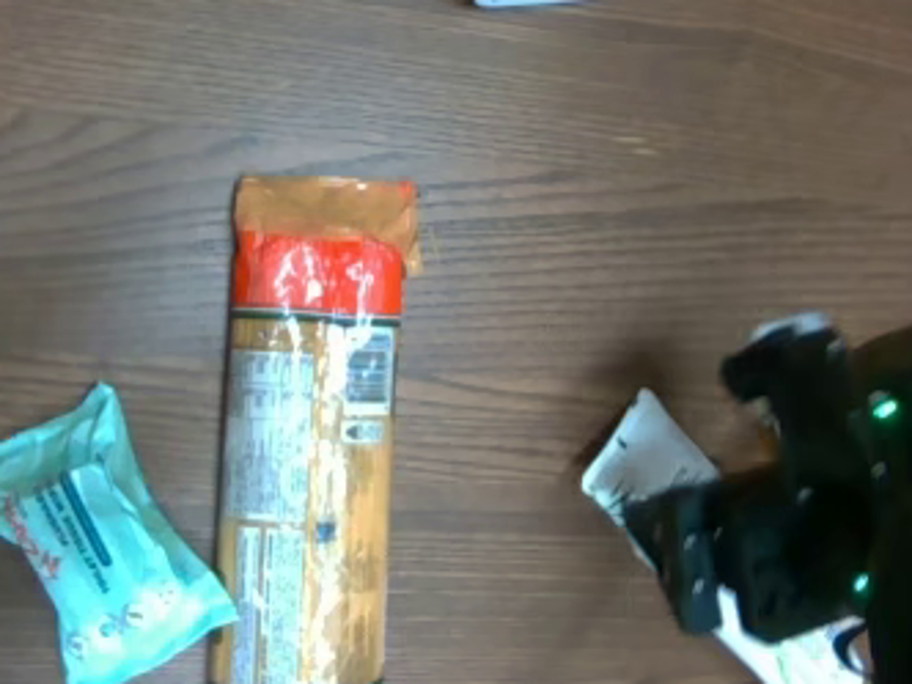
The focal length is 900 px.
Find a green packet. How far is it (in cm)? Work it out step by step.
Location: (53, 490)
Edge pixels: (28, 430), (158, 663)
Span in the image = √((158 - 28)² + (663 - 430)²) = 267 px
Real span ≈ 12.6 cm
Depth = focal length × real span / span in the image = 900 × 12.6 / 267 = 42.5 cm
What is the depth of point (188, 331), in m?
0.461
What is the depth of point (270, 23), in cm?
49.0
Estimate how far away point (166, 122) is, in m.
0.470
